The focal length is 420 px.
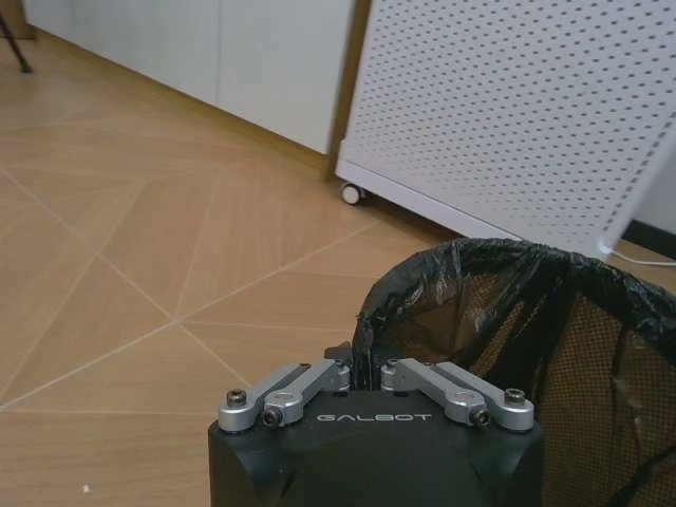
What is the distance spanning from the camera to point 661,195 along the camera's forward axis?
1042mm

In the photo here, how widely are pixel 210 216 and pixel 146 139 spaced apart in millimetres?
428

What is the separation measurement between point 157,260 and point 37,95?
0.941 m

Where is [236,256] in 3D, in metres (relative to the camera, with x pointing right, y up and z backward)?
(-0.178, 0.007, -0.716)

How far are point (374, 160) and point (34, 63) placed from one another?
137.7cm

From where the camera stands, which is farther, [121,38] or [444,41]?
[121,38]

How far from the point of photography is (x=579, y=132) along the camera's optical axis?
64.3 cm

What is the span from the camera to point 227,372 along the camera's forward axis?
50.9 cm

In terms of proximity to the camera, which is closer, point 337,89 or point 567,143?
point 567,143

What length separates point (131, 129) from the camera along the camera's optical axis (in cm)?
112.1

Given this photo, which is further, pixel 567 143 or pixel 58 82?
pixel 58 82

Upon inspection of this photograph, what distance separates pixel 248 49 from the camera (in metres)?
1.030

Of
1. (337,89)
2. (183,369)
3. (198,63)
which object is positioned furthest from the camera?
(198,63)

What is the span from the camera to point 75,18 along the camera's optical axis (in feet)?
4.817

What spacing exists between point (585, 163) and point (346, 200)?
1.615 ft

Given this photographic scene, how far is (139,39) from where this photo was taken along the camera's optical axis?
1.291m

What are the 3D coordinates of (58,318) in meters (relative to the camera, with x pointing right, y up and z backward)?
(-0.360, -0.074, -0.530)

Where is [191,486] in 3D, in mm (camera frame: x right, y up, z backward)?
(-140, -213, -391)

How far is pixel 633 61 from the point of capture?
0.577 m

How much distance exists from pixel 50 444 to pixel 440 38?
791 millimetres

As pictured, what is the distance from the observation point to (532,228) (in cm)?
73.5

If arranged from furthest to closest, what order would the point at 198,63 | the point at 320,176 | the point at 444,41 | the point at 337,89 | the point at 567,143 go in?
the point at 198,63 → the point at 320,176 → the point at 337,89 → the point at 444,41 → the point at 567,143

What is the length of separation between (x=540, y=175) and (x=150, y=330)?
647mm
